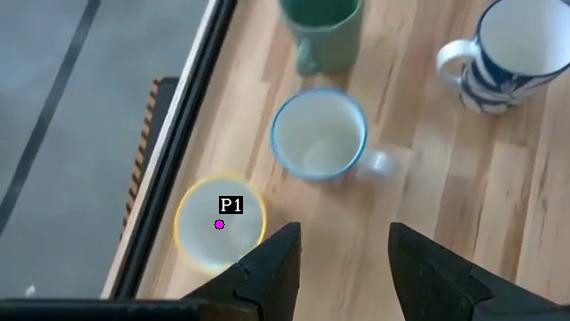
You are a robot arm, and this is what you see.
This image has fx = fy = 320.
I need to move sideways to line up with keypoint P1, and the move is 10.4 cm to the left.
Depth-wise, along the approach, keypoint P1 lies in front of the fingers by 17.1 cm.
